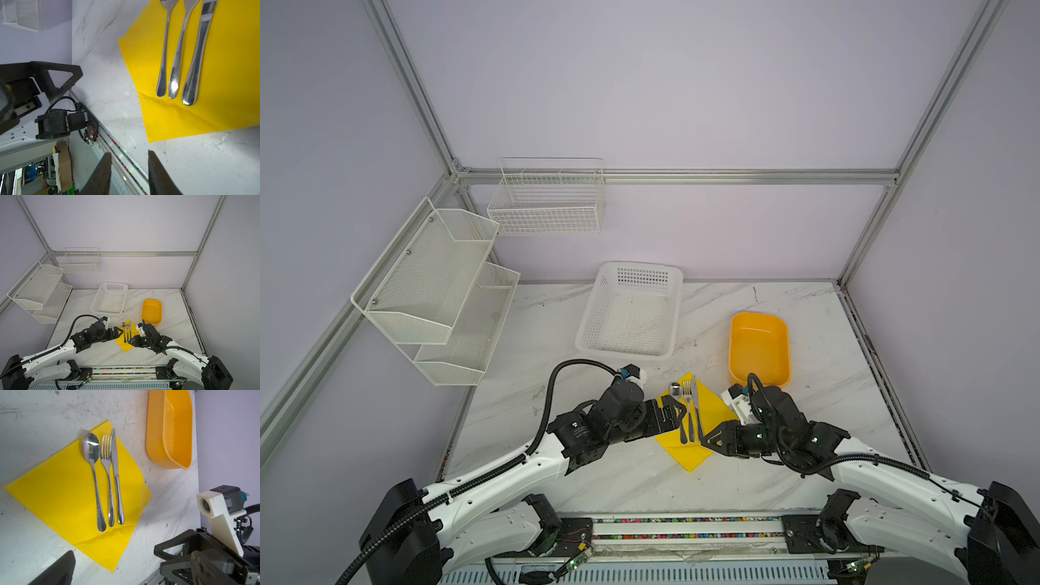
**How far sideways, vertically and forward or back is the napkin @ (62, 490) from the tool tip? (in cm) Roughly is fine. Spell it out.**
eleven centimetres left / one centimetre up / ten centimetres forward

